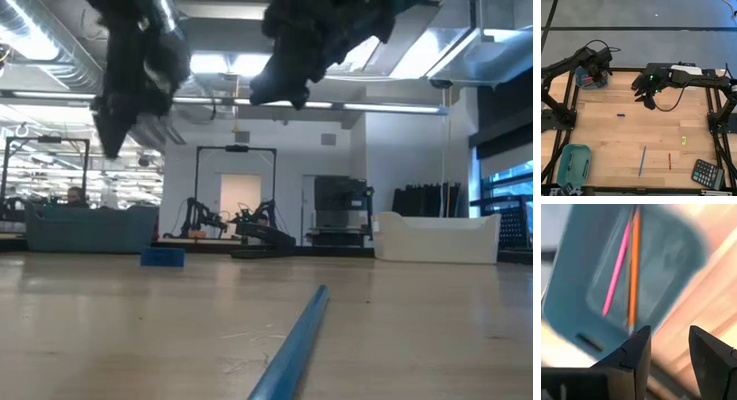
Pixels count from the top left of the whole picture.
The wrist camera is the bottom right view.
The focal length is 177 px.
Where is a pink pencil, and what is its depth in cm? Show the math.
Pixel: (616, 269)
Edges: (604, 316), (629, 223)
Size in pixels = √((629 - 604)² + (316 - 223)²) = 96 px
Real size ≈ 15.1 cm
Depth = focal length · real size / size in pixels = 177 · 15.1 / 96 = 27.8 cm
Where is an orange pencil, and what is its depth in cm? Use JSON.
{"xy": [634, 264], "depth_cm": 25.4}
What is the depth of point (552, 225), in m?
1.206
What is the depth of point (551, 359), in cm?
37.7
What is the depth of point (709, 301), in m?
0.252
